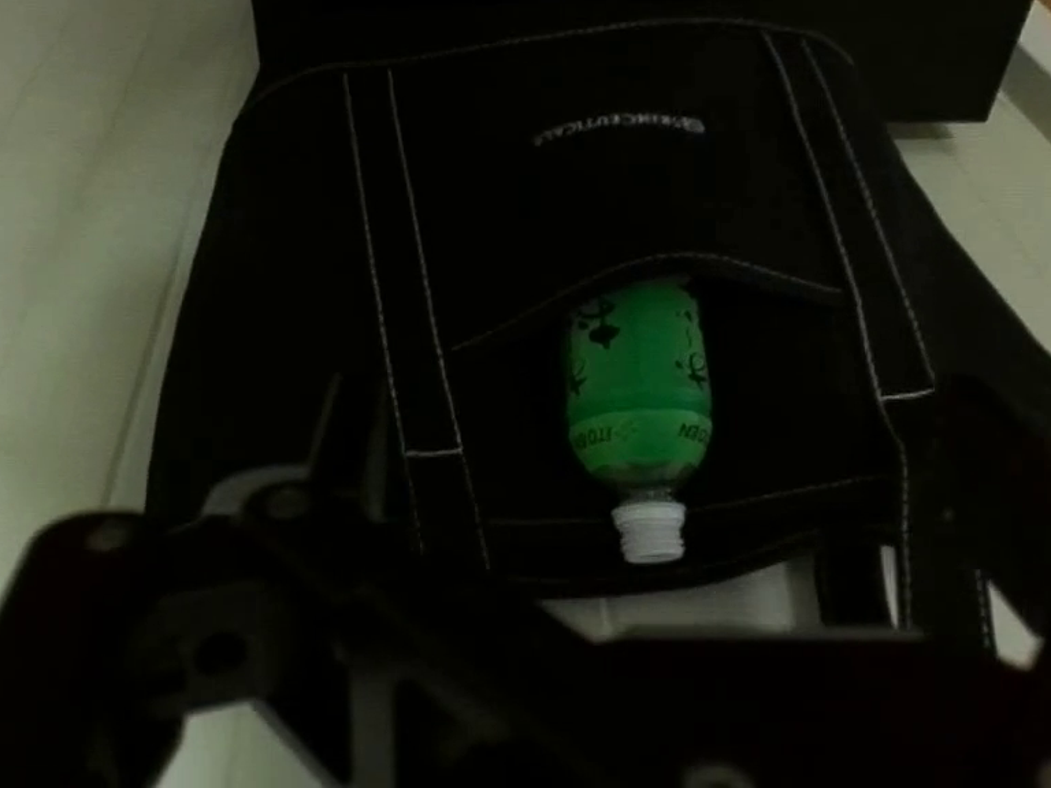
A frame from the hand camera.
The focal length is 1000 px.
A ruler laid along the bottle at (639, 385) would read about 123 mm.
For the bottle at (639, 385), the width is 61 mm.
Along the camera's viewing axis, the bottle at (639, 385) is 427 mm out.
